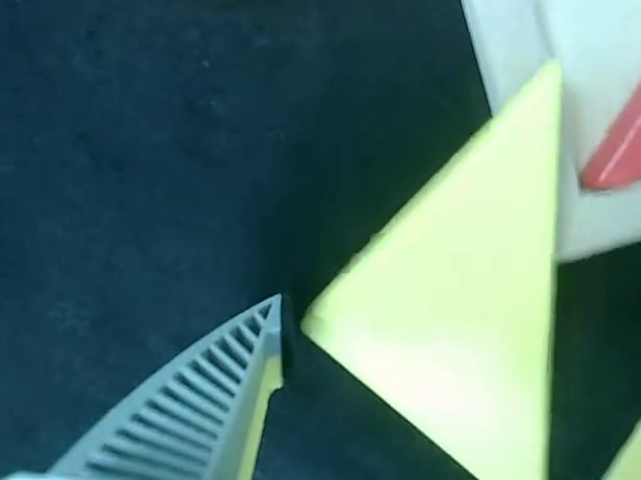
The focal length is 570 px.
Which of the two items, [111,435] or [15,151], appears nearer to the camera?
[111,435]

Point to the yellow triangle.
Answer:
[455, 333]

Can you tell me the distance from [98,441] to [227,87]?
0.07 meters

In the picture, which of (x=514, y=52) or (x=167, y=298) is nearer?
(x=514, y=52)

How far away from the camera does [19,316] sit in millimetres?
127

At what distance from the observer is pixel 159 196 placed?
116 mm

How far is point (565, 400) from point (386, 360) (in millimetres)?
44

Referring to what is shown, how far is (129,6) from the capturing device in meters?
0.10

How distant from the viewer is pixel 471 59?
0.10 m

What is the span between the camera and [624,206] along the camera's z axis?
0.10 m

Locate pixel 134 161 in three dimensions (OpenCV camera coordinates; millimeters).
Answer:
(-37, -16, 114)

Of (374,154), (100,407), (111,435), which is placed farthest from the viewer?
(100,407)

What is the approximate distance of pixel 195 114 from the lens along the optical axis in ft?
0.36

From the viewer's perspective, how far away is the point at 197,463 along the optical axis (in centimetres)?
8.1

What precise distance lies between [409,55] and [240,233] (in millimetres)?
48

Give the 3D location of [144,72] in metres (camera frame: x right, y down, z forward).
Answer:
(-0.034, -0.032, 0.108)

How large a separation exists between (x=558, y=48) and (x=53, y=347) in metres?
0.12

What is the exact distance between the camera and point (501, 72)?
9.8 centimetres
